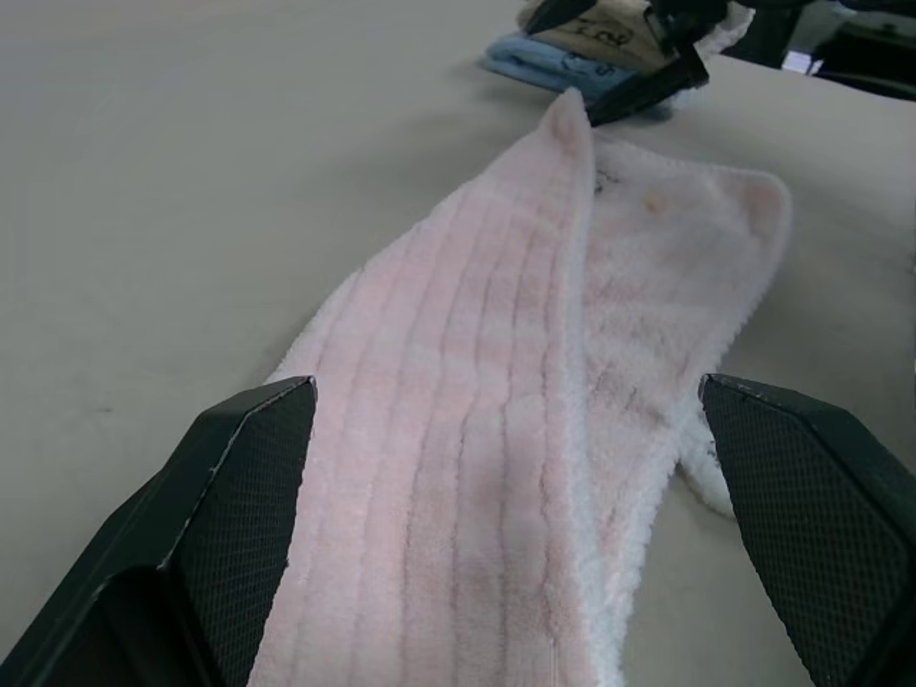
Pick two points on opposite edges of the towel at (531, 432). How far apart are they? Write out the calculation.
Physical span ~ 12.5 cm
Edges: (293, 343), (666, 482)
Span in the image = sqrt((666 - 293)**2 + (482 - 343)**2) = 398 px
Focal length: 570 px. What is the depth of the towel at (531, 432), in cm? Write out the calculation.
Distance from the camera = focal length * physical span / span in the image = 570 * 12.5 / 398 = 17.9 cm
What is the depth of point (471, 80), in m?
0.468
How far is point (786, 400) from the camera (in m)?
0.080
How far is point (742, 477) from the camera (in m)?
0.087
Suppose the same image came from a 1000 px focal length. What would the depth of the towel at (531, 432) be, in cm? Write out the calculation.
Distance from the camera = focal length * physical span / span in the image = 1000 * 12.5 / 398 = 31.4 cm
